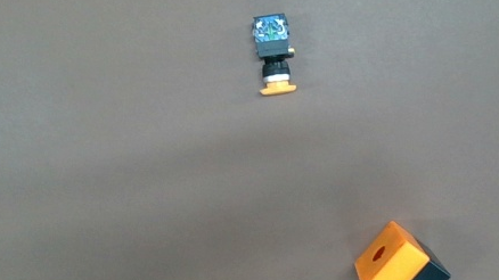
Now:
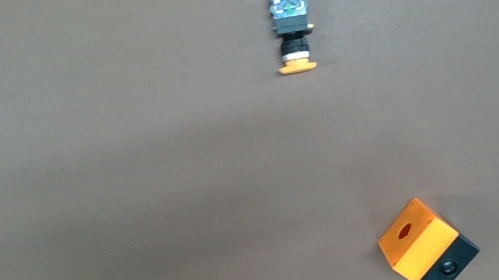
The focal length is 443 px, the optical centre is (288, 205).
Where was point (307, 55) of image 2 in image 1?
[286, 78]
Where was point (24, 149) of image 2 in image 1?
[14, 156]
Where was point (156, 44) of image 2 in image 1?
[144, 62]
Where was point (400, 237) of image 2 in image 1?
[374, 259]
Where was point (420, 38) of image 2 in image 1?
[400, 65]
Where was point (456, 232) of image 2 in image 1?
[427, 258]
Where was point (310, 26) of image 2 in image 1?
[291, 51]
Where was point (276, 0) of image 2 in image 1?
[258, 24]
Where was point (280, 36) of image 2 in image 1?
[262, 59]
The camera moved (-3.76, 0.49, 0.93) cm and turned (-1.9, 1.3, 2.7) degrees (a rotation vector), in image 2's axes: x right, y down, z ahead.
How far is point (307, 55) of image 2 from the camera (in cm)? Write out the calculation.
Match in image 1: (286, 78)
Lens distortion: small
Without the rotation = (286, 78) rotated by (1.9, -1.3, -2.7) degrees = (269, 62)
Disparity in x = 269 - 307 = -38 px
Pixels from centre = 269 - 288 = -19 px
Depth = (focal length * move right - pixels from centre * move ahead) / disparity = (443 * (-3.76) - (-19) * 0.93) / (-38) = (-1665.68 - (-17.67)) / (-38) = -1648.01 / (-38) = 43.4 cm
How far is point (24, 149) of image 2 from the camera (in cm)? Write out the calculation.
Match in image 1: (14, 156)
Lens distortion: small
Without the rotation = (14, 156) rotated by (1.9, -1.3, -2.7) degrees = (-4, 154)
Disparity in x = -4 - 24 = -28 px
Pixels from centre = -4 - 288 = -292 px
Depth = (focal length * move right - pixels from centre * move ahead) / disparity = (443 * (-3.76) - (-292) * 0.93) / (-28) = (-1665.68 - (-271.56)) / (-28) = -1394.12 / (-28) = 49.8 cm
